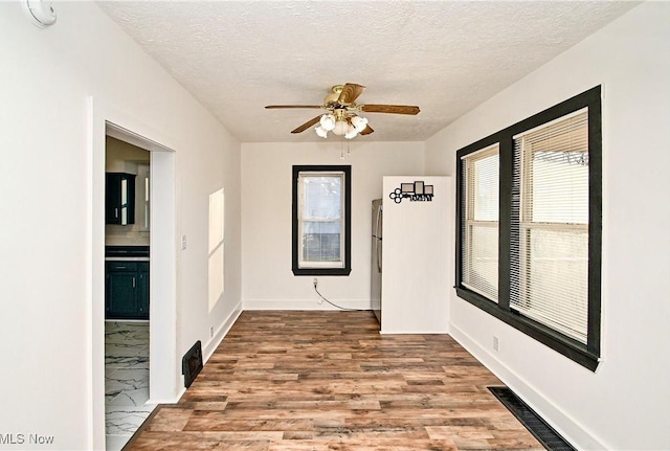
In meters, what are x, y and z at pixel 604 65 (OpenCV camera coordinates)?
(1.58, -0.94, 2.14)

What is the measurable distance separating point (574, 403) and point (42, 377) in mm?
2966

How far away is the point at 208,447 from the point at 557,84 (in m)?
3.38

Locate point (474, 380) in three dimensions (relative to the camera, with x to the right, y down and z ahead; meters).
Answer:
(1.26, 1.40, 3.30)

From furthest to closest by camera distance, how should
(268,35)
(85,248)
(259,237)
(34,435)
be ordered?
(259,237) > (268,35) > (85,248) > (34,435)

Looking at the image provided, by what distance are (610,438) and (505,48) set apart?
8.01 feet

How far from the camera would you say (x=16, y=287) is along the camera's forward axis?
1.40 metres

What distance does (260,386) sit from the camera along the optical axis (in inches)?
125

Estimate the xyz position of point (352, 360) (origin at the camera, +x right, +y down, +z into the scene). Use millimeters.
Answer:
(177, 1383, 3736)

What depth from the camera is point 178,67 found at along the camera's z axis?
2660 mm

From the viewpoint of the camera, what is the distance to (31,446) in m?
1.47

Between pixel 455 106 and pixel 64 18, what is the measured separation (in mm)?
3226

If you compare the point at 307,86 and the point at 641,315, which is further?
the point at 307,86

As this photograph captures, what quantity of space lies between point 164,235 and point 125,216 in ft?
8.96

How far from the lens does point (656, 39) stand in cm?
182

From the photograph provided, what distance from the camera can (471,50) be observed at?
94.7 inches

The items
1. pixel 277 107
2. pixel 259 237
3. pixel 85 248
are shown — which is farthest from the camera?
pixel 259 237

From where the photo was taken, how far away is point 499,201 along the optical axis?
133 inches

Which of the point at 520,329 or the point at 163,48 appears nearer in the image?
the point at 163,48

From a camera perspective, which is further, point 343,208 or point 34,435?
point 343,208

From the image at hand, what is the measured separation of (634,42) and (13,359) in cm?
322

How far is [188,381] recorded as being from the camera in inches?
124

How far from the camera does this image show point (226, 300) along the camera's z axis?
15.4 ft
